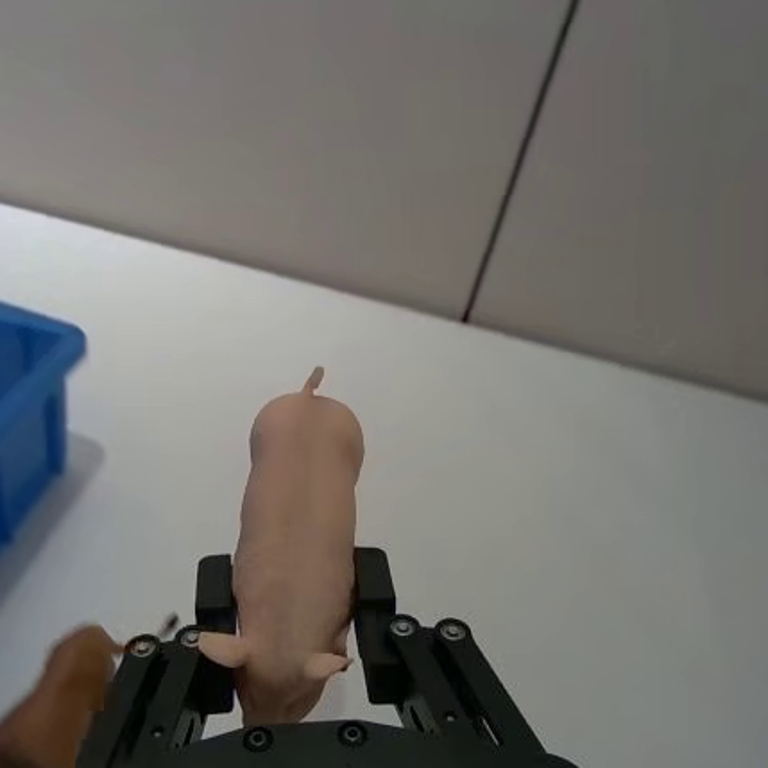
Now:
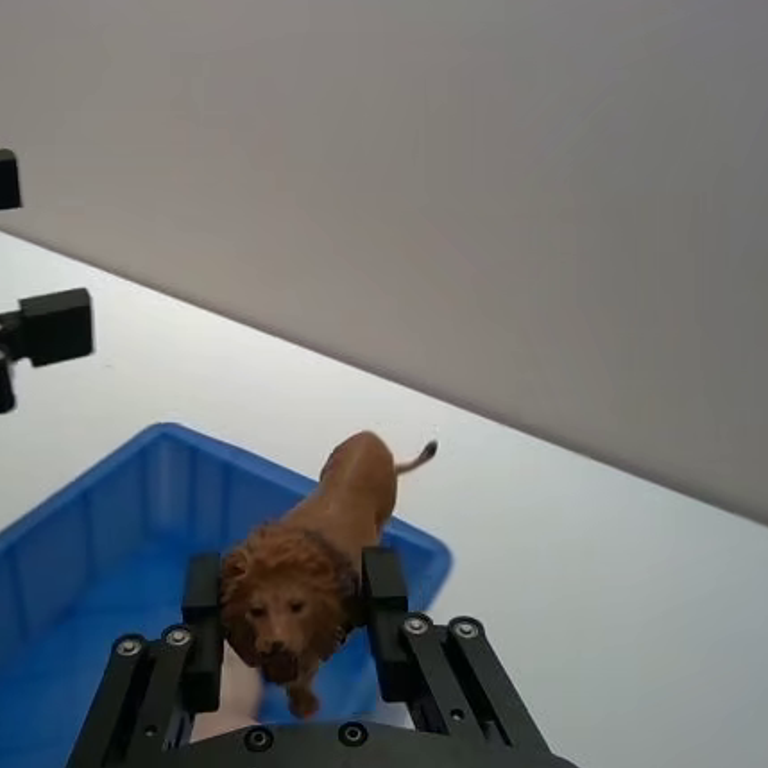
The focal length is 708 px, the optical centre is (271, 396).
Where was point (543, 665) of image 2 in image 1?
[215, 450]
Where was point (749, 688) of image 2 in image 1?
[405, 441]
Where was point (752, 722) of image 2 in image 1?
[405, 466]
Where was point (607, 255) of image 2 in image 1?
[264, 55]
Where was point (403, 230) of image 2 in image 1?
[62, 46]
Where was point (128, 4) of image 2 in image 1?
out of view
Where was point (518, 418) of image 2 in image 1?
[212, 245]
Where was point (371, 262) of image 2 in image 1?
[37, 89]
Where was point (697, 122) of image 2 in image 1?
out of view
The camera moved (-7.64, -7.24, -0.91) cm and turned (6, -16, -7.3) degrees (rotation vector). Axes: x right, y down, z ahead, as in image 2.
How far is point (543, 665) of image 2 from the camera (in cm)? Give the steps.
Same point in image 1: (215, 450)
Lens distortion: small
Corrected for the turn = (215, 450) rotated by (-6, 16, 7.3) degrees = (403, 532)
Shift in x = 403 - 543 = -140 px
Pixels from centre = 403 - 271 = 132 px
Depth = (focal length × move right - pixels from centre × move ahead) / shift = (708 × (-7.64) - 132 × (-0.91)) / (-140) = (-5409.12 - (-120.12)) / (-140) = -5289 / (-140) = 37.8 cm
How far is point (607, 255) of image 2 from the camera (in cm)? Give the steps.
Same point in image 1: (264, 55)
Lens distortion: small
Corrected for the turn = (264, 55) rotated by (-6, 16, 7.3) degrees = (502, 144)
Shift in y = 144 - 255 = -111 px
Pixels from centre = 144 - 396 = -252 px
Depth = (focal length × move down - pixels from centre × move ahead) / shift = (708 × (-7.24) - (-252) × (-0.91)) / (-111) = (-5125.92 - 229.32) / (-111) = -5355.24 / (-111) = 48.2 cm
